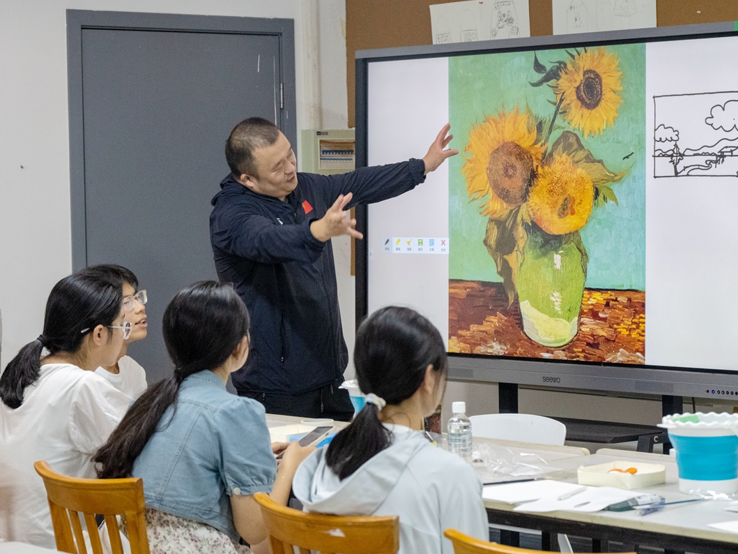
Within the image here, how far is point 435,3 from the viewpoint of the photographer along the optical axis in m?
8.13

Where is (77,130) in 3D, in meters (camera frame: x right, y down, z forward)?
(-1.38, -0.69, 8.30)

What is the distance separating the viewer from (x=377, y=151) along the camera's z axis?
727cm

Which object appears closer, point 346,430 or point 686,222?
point 346,430

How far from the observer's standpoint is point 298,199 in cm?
634

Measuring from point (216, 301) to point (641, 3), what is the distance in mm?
3980

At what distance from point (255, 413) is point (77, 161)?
16.4 ft

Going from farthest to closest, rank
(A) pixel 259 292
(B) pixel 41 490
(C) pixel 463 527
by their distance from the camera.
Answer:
(A) pixel 259 292, (B) pixel 41 490, (C) pixel 463 527

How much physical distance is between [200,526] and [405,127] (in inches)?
151

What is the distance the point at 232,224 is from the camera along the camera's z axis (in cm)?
592

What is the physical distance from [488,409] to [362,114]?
1546mm

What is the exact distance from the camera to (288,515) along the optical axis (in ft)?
9.18

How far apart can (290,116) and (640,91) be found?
9.29ft

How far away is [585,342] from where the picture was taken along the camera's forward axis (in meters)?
6.47

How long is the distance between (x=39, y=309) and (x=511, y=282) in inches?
104

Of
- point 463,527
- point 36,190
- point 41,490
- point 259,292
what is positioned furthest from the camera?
point 36,190

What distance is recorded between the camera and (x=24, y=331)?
8278mm

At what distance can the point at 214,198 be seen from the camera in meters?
6.17

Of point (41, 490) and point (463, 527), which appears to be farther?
point (41, 490)

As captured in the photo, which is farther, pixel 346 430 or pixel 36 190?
pixel 36 190

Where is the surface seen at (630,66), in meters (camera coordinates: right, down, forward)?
(0.94, -0.76, 6.31)

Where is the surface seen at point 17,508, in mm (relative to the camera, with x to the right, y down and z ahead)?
(-829, 547, 4151)

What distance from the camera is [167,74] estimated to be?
8503 mm
